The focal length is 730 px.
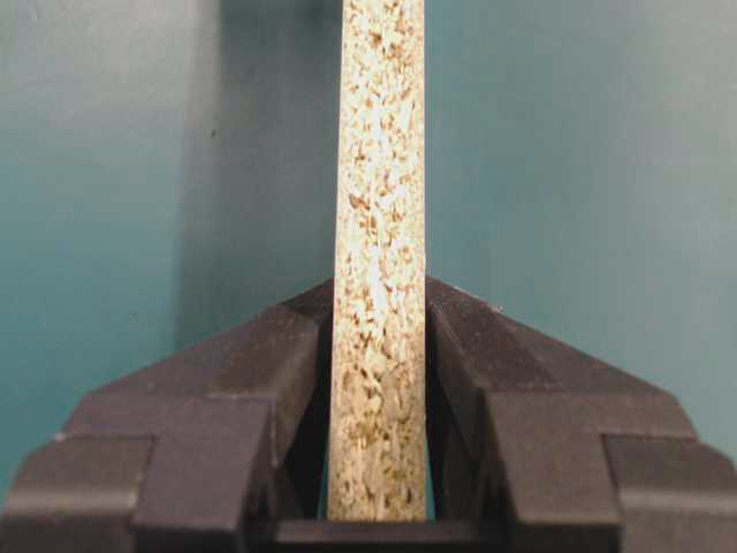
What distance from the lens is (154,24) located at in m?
0.197

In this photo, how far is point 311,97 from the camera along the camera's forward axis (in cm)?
19.1

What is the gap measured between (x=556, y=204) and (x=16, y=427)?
0.143 meters

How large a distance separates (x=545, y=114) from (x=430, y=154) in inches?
1.26

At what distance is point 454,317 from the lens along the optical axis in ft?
0.422

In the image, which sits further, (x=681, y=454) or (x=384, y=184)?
(x=384, y=184)

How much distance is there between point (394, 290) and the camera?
0.490 feet

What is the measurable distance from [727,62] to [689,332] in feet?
0.240

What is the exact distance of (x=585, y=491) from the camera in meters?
0.073

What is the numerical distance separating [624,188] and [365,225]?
7.5 cm

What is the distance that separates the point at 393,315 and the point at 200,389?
6.4 cm

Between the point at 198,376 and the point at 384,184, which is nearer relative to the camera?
the point at 198,376

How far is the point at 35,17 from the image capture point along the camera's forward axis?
0.197m

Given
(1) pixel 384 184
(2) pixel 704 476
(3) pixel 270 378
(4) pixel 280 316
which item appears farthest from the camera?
(1) pixel 384 184

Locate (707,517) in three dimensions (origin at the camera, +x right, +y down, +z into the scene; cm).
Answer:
(3.3, 2.3, 6.9)

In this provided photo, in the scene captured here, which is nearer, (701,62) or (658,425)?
(658,425)

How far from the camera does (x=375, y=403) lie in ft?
0.473

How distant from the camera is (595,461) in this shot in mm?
76

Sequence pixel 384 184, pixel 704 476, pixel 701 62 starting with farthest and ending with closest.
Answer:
pixel 701 62, pixel 384 184, pixel 704 476

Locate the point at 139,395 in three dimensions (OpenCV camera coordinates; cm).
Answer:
(-2.6, 1.5, 8.9)

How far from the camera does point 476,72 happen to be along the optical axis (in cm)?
19.2

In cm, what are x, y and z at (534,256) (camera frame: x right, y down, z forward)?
(4.5, -0.4, 18.2)

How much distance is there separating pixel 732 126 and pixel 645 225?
3.6 centimetres
